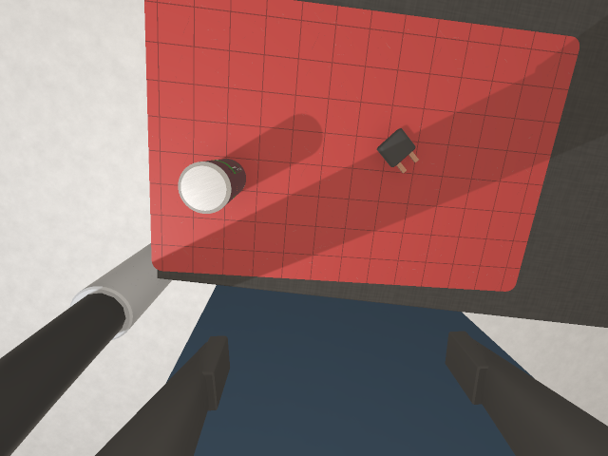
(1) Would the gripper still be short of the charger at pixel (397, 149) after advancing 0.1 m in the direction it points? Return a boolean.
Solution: true
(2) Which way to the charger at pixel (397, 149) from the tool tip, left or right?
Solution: Compared with the jaws, the charger at pixel (397, 149) is off to the right.
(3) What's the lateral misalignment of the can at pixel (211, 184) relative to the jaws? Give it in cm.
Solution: To line the gripper up with the can at pixel (211, 184), it needs to move 10.2 cm to the left.
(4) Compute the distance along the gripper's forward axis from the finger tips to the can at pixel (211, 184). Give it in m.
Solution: The forward distance from the fingertips along the approach axis to the can at pixel (211, 184) is 0.213 m.
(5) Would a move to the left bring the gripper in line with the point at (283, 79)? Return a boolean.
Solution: true
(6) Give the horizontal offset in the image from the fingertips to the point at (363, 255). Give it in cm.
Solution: The sideways correction needed to align the end effector with the point at (363, 255) is 8.6 cm to the right.
